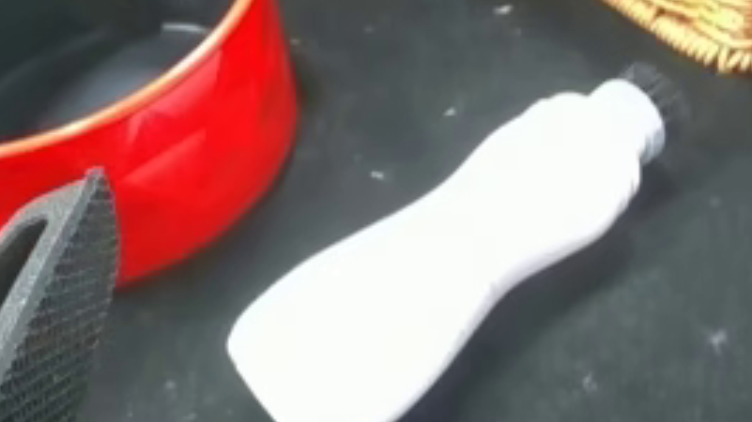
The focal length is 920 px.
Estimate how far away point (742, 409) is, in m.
0.234
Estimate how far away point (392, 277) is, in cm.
23.8
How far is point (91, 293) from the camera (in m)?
0.119
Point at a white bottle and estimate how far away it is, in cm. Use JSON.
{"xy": [350, 333], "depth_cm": 23.4}
